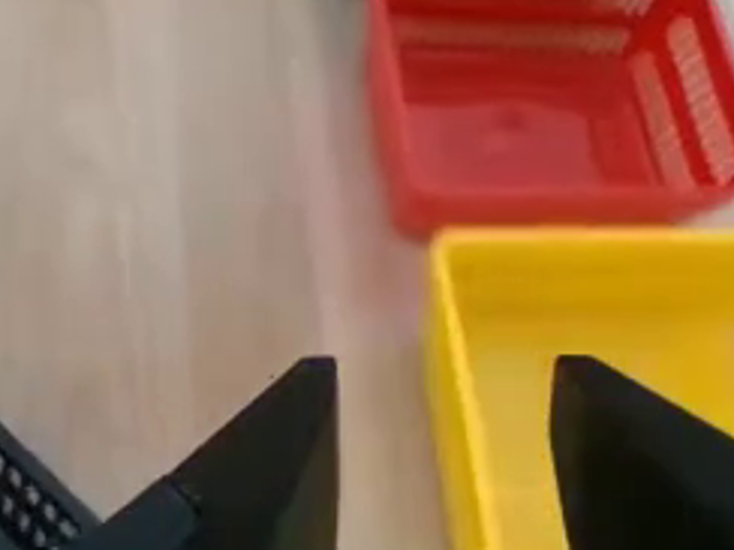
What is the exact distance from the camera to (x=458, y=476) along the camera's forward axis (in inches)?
12.14

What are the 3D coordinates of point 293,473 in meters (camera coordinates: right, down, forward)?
(-0.006, 0.015, 0.075)

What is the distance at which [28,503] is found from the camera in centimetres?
27.1

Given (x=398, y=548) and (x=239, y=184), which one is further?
(x=239, y=184)

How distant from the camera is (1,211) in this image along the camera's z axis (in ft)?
1.12

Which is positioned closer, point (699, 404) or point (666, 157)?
point (699, 404)

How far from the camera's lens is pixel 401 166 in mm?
347

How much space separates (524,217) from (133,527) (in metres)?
0.30

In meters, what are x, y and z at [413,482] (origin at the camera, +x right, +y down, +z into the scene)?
(0.016, 0.072, 0.343)

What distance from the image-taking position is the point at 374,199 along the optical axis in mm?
385

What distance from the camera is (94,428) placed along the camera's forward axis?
1.051 feet

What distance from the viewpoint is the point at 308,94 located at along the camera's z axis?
396mm

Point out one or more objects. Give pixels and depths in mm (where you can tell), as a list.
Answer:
- yellow basket (666, 380)
- red basket (555, 73): 429 mm

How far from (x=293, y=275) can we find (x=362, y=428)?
0.06 meters

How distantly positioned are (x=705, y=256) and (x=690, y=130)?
85mm

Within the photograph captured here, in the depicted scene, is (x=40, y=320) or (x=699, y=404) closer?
(x=40, y=320)

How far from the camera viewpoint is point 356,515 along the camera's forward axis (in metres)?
0.33

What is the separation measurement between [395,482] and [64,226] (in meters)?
0.15
